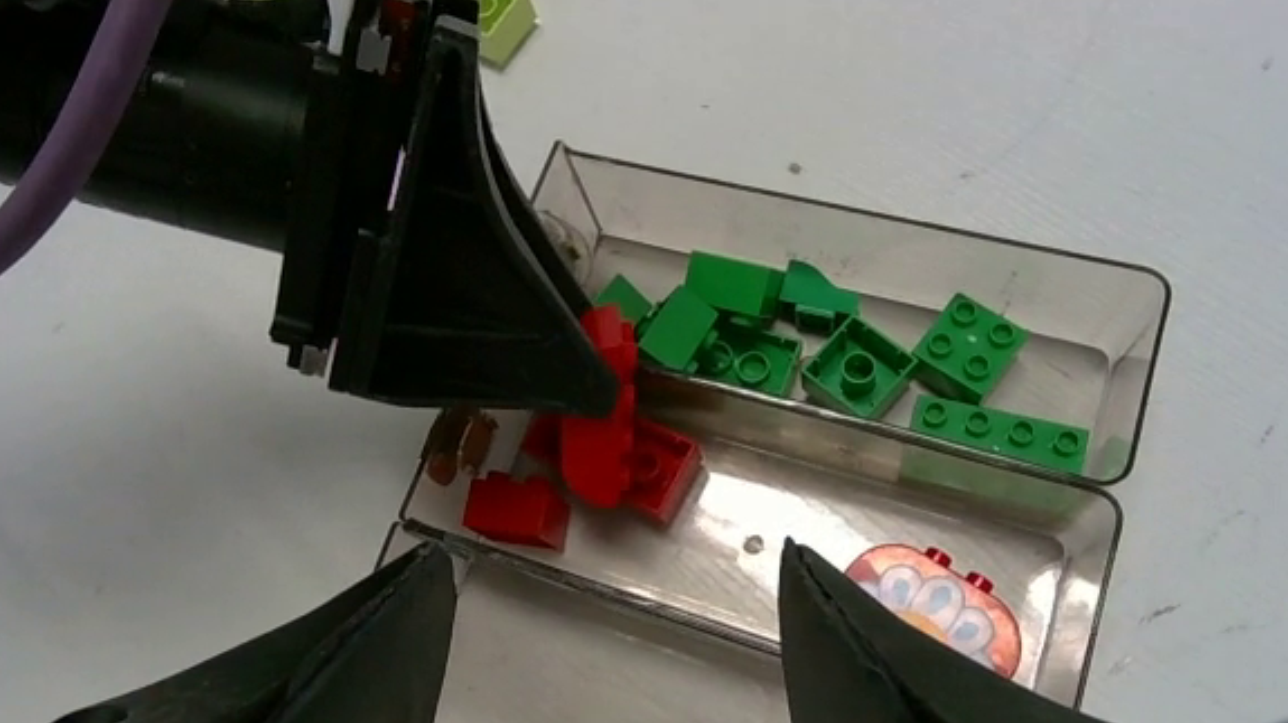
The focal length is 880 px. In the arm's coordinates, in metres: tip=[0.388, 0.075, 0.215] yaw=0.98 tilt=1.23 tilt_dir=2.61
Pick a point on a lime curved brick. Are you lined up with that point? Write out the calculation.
Lime curved brick: pixel (505, 5)
Where the gripper would land, going straight down: (721, 680)
Offset right in the image ~ -0.097 m
Offset up in the image ~ 0.319 m
Image right, in the arm's axes = (cos(yaw), sin(yaw)) = (cos(0.98), sin(0.98)) = (0.557, 0.830)
Image up, in the arm's axes = (-sin(yaw), cos(yaw)) = (-0.830, 0.557)
Move = offset right * image right + offset up * image up = -0.097 * (0.557, 0.830) + 0.319 * (-0.830, 0.557) = (-0.319, 0.097) m
Goal = tip + move = (0.388, 0.075) + (-0.319, 0.097) = (0.069, 0.172) m
Length of the move = sqrt((-0.319)**2 + 0.097**2) = 0.333 m
Lined up (within 0.02 m)? 0.333 >= 0.02, so no
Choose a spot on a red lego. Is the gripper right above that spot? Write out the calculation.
Red lego: pixel (509, 511)
Where the gripper would land, going straight down: (721, 680)
Offset right in the image ~ -0.076 m
Offset up in the image ~ 0.060 m
Image right, in the arm's axes = (cos(yaw), sin(yaw)) = (cos(0.98), sin(0.98)) = (0.557, 0.830)
Image up, in the arm's axes = (-sin(yaw), cos(yaw)) = (-0.830, 0.557)
Move = offset right * image right + offset up * image up = -0.076 * (0.557, 0.830) + 0.060 * (-0.830, 0.557) = (-0.092, -0.030) m
Goal = tip + move = (0.388, 0.075) + (-0.092, -0.030) = (0.296, 0.045) m
Length of the move = sqrt((-0.092)**2 + (-0.030)**2) = 0.097 m
Lined up (within 0.02 m)? 0.097 >= 0.02, so no
